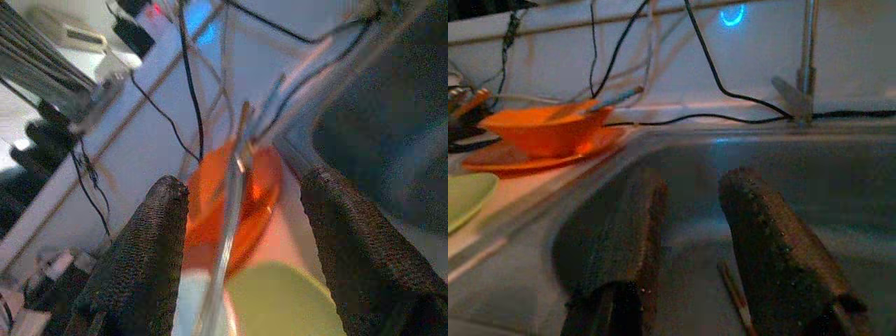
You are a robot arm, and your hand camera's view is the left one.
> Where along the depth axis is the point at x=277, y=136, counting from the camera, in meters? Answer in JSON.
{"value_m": 0.435}
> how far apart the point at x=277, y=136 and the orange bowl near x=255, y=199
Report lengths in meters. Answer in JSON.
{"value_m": 0.135}
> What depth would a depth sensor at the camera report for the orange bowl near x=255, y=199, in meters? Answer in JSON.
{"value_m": 0.343}
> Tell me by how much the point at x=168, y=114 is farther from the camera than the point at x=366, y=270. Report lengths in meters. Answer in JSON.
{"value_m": 0.418}
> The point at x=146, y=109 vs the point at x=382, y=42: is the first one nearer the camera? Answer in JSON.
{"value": false}
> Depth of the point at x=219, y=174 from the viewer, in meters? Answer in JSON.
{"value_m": 0.413}
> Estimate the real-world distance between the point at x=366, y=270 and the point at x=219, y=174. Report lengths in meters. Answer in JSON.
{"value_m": 0.351}
